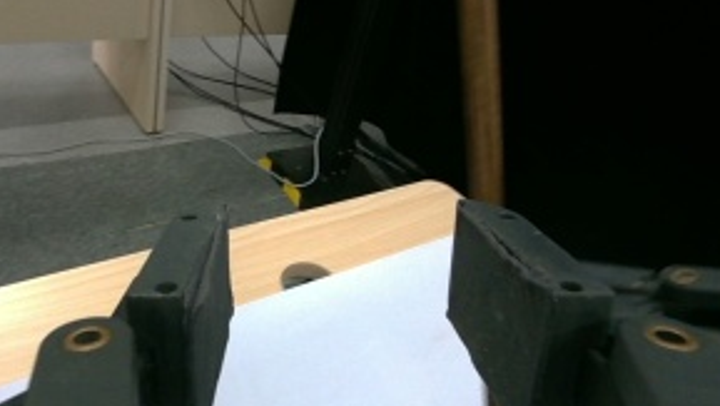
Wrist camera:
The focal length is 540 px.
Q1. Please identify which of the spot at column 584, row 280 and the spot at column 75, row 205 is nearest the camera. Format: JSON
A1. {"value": "spot at column 584, row 280"}

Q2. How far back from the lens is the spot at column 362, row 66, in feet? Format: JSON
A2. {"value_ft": 4.9}

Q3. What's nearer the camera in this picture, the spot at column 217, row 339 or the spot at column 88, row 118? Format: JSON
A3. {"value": "spot at column 217, row 339"}

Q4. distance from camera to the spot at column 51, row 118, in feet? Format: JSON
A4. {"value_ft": 5.4}

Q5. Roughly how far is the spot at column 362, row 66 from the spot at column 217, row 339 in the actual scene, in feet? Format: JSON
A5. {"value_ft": 4.8}

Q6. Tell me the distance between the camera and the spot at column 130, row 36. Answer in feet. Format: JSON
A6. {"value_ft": 4.9}

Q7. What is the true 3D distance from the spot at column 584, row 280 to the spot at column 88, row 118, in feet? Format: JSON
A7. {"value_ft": 6.2}

